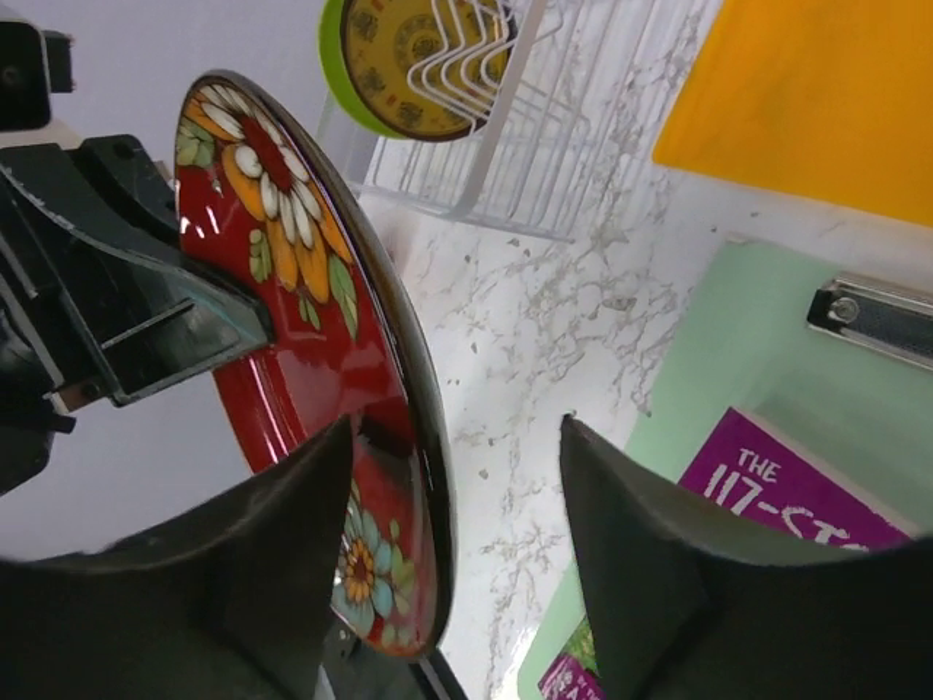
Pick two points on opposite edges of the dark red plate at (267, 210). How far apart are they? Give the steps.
Physical size ≈ 14.6 cm
Opposite edges: (205, 76), (433, 645)
Apparent size = √((433 − 205)² + (645 − 76)²) = 613 px
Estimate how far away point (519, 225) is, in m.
0.439
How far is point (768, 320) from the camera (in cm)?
27.8
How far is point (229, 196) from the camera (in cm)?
16.6
